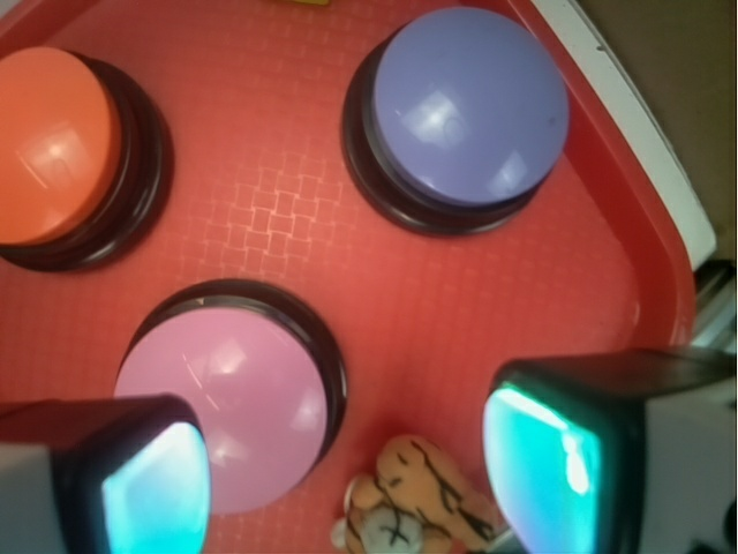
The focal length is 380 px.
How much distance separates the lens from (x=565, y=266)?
16.6cm

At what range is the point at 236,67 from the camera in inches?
6.10

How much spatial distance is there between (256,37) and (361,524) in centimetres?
20.1

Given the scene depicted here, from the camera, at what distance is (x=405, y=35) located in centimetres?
12.7

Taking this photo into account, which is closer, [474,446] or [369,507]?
[369,507]

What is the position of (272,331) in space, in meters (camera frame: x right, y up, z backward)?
(-0.025, -0.016, -0.125)

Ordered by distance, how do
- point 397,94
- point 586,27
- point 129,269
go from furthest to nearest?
point 586,27
point 129,269
point 397,94

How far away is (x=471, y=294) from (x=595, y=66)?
0.133 metres

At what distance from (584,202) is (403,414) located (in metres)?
0.124

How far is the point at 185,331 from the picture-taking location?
0.123 m

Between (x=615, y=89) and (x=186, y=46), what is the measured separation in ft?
0.665

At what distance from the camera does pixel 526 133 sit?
0.424ft

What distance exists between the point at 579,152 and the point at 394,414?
139 millimetres

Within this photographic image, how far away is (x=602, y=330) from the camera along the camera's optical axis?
0.167 m

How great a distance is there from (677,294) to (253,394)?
0.180m

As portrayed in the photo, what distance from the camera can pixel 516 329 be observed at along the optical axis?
0.539 ft

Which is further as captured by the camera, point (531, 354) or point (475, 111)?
point (531, 354)

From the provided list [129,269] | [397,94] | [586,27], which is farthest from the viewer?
[586,27]

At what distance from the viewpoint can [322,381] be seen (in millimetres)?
127

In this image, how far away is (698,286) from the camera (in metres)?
0.178

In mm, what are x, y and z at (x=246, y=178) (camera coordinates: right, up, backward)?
(-43, 43, -155)

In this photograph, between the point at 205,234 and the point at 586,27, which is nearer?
the point at 205,234

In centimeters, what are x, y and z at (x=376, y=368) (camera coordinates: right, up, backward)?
(1.1, -3.6, -16.0)
